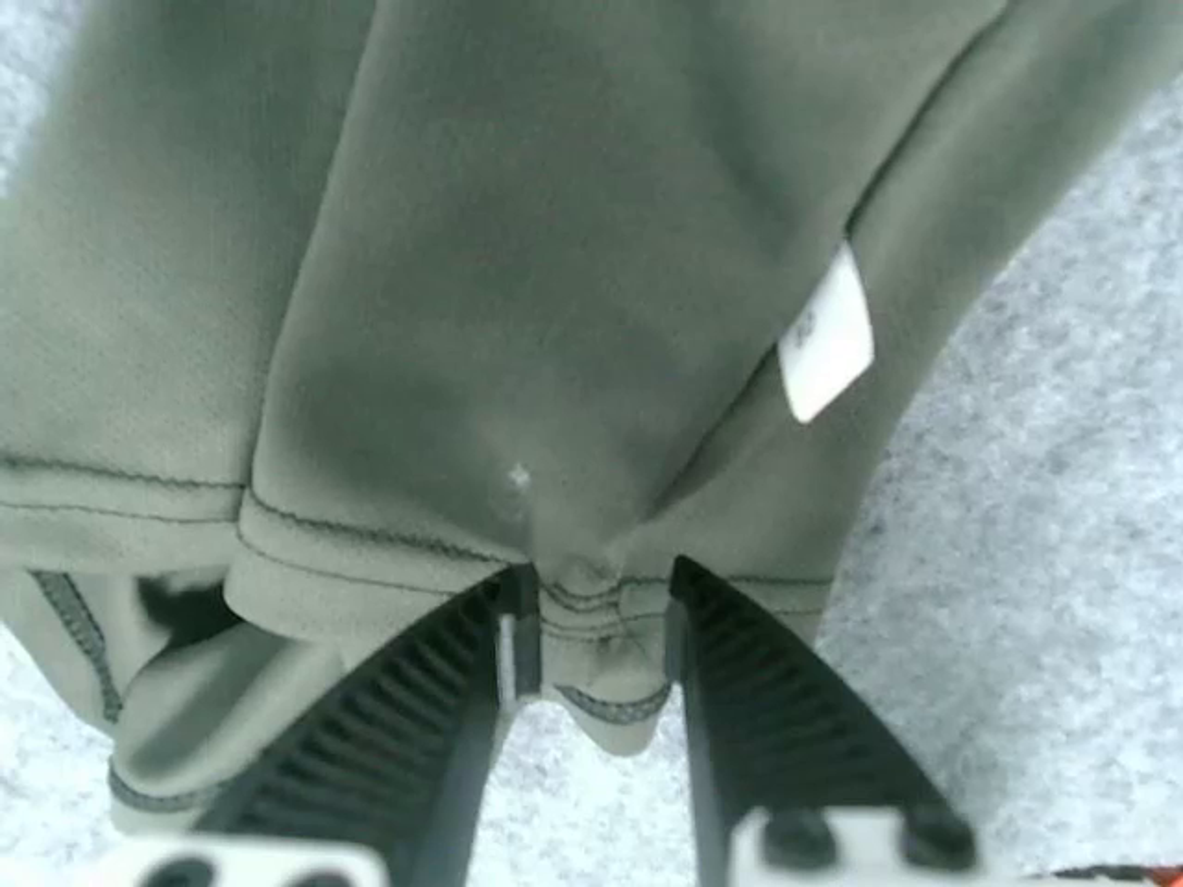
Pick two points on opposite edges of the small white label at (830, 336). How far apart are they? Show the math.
Real size ≈ 1.2 cm
Edge pixels: (798, 316), (872, 363)
Apparent size = sqrt((872 - 798)^2 + (363 - 316)^2) = 88 px
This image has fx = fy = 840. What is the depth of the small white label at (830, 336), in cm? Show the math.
Distance from the camera = focal length * real size / apparent size = 840 * 1.2 / 88 = 11.5 cm
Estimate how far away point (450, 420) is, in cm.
12.5
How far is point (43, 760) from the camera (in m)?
0.192
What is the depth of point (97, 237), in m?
0.116
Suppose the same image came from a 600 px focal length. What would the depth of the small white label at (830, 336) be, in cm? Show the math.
Distance from the camera = focal length * real size / apparent size = 600 * 1.2 / 88 = 8.2 cm
